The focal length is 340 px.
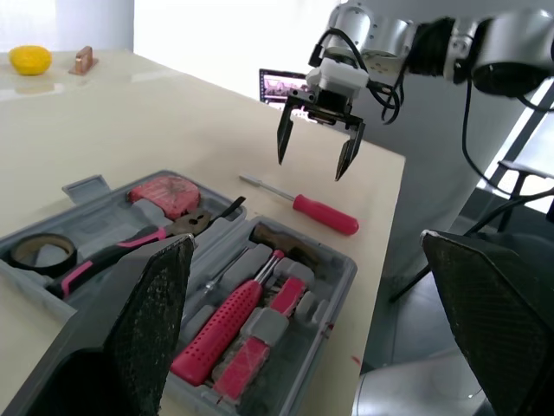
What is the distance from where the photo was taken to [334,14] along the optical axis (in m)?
0.399

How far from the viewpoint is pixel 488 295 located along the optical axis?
72 mm

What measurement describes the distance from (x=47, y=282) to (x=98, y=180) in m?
0.126

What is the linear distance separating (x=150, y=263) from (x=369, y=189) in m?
0.476

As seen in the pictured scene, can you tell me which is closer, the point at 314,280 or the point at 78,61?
the point at 314,280

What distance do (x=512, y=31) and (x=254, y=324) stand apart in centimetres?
36.9

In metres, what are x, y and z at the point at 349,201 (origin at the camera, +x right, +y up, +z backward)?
(0.096, 0.011, -0.472)

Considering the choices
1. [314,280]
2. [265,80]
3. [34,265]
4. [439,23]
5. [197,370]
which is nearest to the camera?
[197,370]

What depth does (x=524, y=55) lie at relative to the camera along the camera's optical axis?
12.93 inches

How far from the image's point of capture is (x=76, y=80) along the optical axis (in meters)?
0.608

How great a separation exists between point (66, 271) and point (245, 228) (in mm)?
151

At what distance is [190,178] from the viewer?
1.247 ft

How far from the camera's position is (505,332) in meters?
0.067

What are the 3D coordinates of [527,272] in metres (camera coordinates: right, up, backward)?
(0.050, -0.013, -0.068)

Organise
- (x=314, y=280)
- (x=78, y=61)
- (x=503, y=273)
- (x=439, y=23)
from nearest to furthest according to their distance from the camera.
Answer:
(x=503, y=273), (x=314, y=280), (x=439, y=23), (x=78, y=61)

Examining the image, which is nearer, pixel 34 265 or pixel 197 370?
pixel 197 370

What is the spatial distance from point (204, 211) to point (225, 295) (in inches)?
4.12

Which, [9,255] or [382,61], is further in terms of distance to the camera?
[382,61]

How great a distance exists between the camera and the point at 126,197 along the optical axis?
33.3cm

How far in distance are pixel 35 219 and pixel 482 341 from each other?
0.334 metres

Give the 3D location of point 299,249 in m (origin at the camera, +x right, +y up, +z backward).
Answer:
(0.019, -0.038, -0.328)

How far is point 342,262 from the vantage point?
1.049 ft

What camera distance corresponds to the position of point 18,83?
534mm
